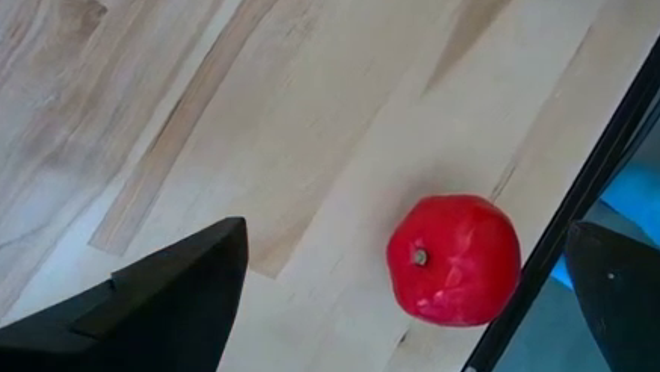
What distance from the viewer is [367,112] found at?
261 mm

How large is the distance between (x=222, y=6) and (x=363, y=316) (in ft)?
0.605

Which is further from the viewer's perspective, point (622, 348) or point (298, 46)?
point (298, 46)

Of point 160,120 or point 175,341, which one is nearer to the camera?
point 175,341

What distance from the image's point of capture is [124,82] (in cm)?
22.8

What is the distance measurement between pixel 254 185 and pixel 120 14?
0.099m

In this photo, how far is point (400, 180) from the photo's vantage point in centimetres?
27.5

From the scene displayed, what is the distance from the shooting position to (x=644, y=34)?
0.970 ft

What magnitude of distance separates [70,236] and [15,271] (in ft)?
0.088

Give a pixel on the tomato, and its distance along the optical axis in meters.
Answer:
[453,259], 0.224 meters

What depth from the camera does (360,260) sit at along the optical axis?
0.280 metres

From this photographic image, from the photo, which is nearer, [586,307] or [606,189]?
[586,307]

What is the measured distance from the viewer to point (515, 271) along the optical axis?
22.9cm

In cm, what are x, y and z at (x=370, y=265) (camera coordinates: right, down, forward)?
(2.4, 4.5, 28.3)

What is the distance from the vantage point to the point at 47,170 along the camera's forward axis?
0.229 m

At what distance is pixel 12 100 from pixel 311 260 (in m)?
0.157

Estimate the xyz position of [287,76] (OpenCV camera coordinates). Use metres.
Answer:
(-0.021, -0.055, 0.246)

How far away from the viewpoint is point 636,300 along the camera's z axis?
0.266ft
